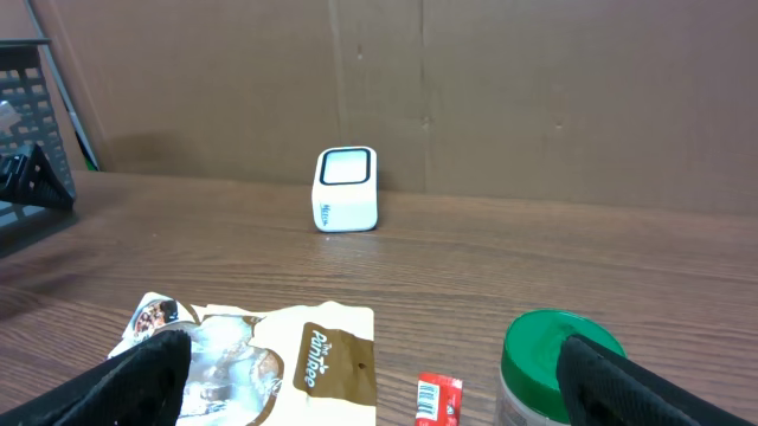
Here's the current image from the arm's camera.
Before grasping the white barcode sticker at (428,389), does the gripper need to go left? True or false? False.
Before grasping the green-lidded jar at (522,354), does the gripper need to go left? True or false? False.
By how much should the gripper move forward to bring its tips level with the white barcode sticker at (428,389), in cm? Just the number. 13.6
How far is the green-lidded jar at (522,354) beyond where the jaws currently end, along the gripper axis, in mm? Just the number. 83
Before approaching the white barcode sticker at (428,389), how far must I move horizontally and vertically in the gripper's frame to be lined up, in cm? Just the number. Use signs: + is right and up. (3.9, -17.2)
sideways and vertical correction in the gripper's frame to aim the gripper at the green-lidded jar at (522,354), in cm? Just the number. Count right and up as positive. (7.8, -8.3)
